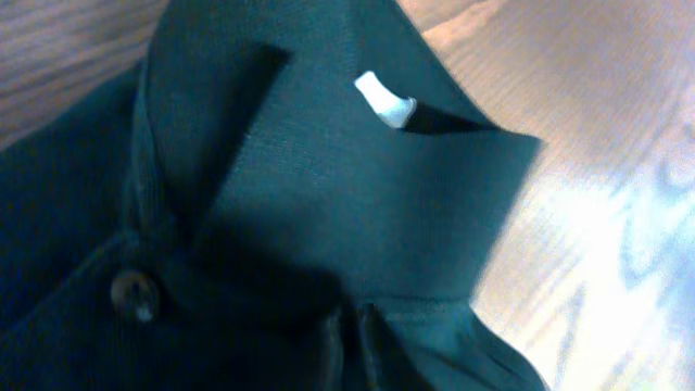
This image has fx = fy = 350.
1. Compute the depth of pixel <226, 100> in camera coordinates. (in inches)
5.3 inches or so.
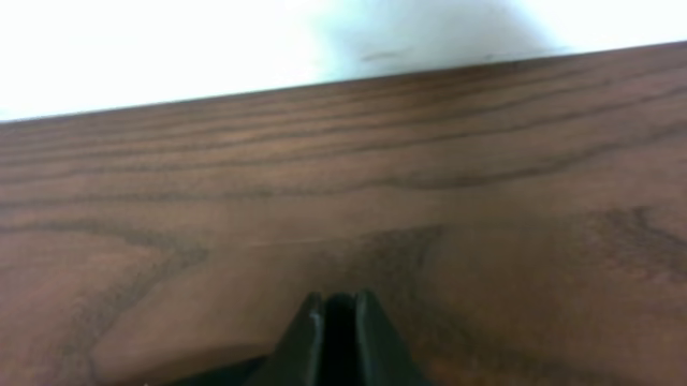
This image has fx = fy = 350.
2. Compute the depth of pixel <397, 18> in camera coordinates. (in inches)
4.7 inches or so.
